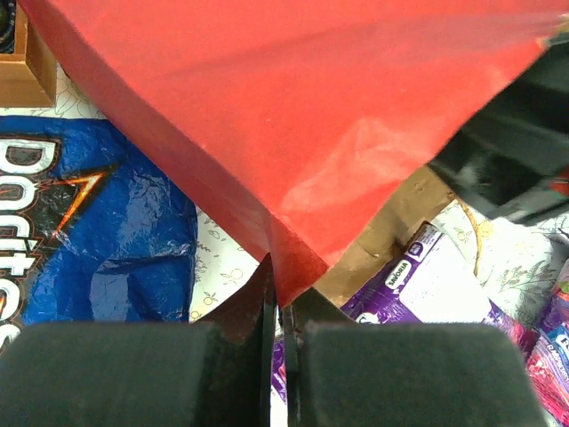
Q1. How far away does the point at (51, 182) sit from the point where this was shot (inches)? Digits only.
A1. 8.6

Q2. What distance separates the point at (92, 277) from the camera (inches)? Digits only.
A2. 8.3

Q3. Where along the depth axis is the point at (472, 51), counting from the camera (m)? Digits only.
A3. 0.101

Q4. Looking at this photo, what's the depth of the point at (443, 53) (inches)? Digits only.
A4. 4.0

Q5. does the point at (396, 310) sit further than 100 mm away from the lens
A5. Yes

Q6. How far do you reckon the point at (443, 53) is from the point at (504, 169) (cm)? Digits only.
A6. 9.7

